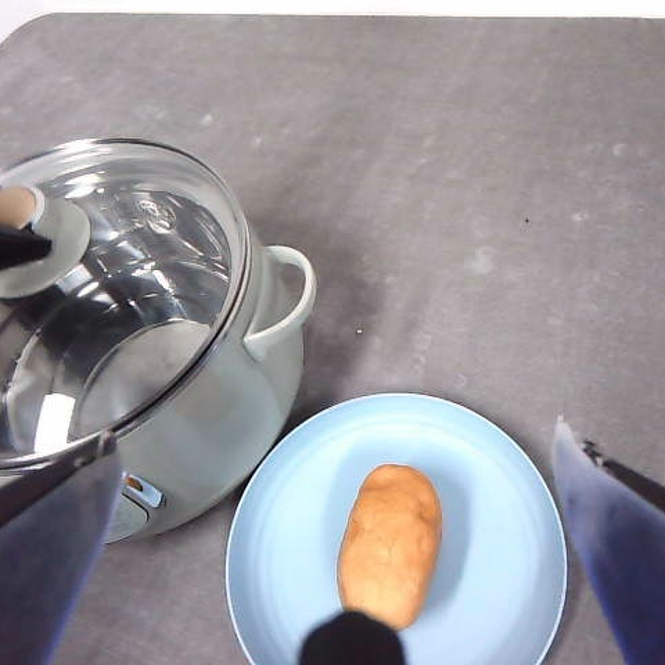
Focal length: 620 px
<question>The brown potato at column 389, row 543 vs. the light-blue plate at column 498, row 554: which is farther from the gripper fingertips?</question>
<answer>the light-blue plate</answer>
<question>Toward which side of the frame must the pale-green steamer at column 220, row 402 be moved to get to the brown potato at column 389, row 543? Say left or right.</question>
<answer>right</answer>
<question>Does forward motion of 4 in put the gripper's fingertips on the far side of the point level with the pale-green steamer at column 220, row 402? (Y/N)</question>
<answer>N</answer>
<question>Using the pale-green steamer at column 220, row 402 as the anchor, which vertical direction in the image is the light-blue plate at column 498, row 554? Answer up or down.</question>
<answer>down</answer>
